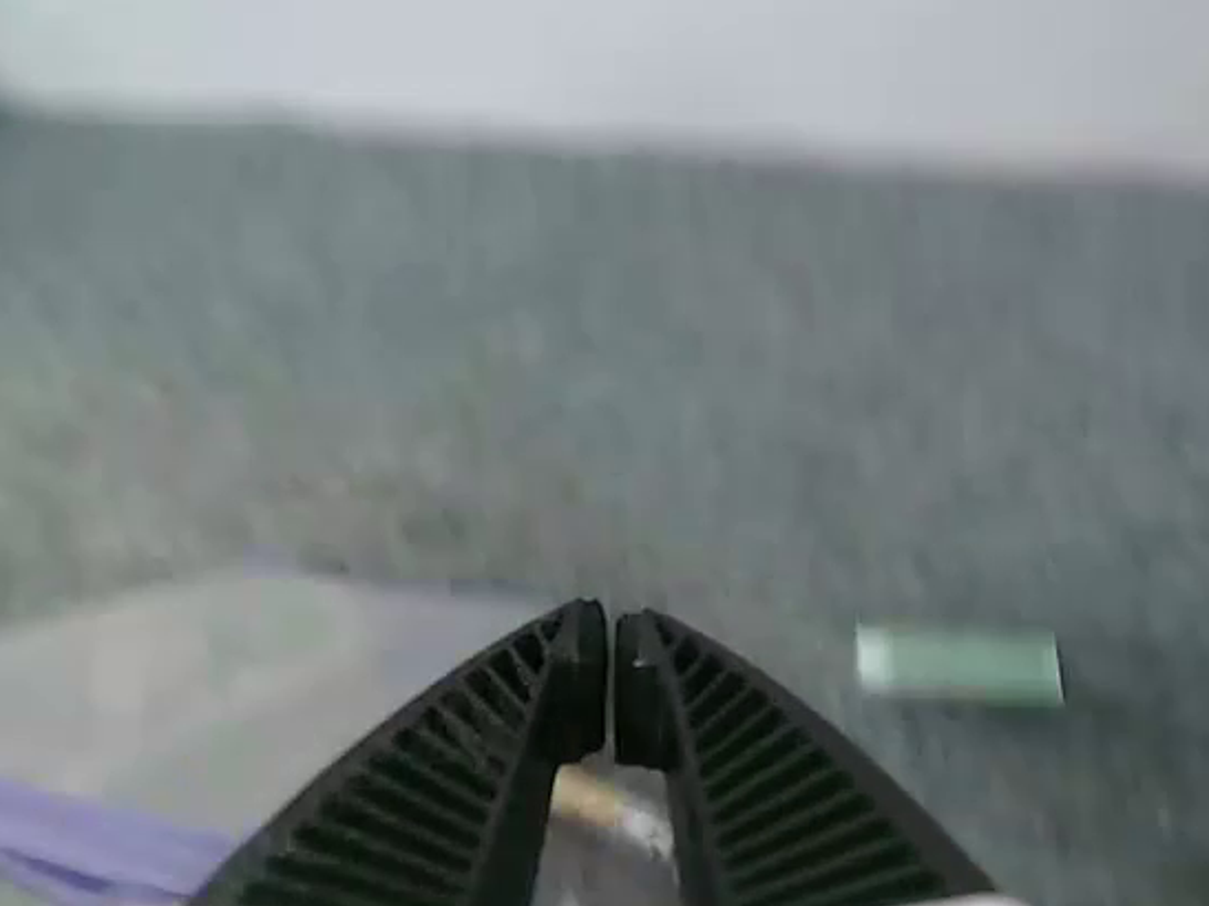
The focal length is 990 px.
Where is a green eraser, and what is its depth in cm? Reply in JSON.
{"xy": [1008, 668], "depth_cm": 30.2}
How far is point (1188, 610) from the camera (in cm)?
32.3
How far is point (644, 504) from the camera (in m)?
0.358
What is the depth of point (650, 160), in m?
0.475
